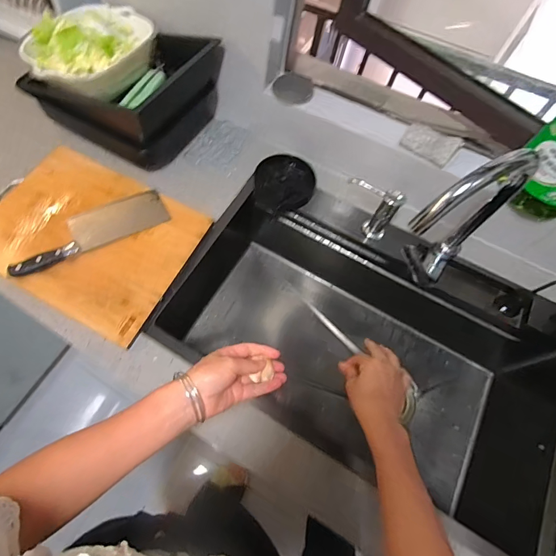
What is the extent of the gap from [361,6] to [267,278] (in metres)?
0.606

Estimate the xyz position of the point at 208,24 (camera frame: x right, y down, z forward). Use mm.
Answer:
(-139, -494, 696)

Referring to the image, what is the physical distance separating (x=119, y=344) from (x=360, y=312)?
0.552 metres

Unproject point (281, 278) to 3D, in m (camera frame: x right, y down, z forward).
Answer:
(-0.001, -0.001, 0.924)

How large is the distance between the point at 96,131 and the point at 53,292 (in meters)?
0.328

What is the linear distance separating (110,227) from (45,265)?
13.1 centimetres

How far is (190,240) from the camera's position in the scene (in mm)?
681

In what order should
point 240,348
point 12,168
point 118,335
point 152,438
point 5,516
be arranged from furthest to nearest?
point 12,168
point 118,335
point 240,348
point 152,438
point 5,516

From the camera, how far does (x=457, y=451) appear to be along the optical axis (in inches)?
32.01

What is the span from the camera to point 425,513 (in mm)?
426

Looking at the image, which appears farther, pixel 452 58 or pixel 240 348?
pixel 452 58

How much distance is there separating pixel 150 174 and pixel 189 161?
0.091 metres

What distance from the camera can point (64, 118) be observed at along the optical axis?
2.277 feet

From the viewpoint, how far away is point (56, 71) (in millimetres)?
584

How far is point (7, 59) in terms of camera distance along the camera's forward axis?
0.849m

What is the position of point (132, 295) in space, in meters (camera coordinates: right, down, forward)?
(-0.253, 0.029, 0.619)

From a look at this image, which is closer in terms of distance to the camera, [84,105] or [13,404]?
[84,105]

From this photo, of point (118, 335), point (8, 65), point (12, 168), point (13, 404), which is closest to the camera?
point (118, 335)

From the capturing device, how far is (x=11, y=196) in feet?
2.113

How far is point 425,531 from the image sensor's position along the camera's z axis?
1.358 ft

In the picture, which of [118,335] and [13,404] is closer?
[118,335]

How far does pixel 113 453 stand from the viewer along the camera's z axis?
1.213 feet

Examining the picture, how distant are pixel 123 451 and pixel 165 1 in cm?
77.6
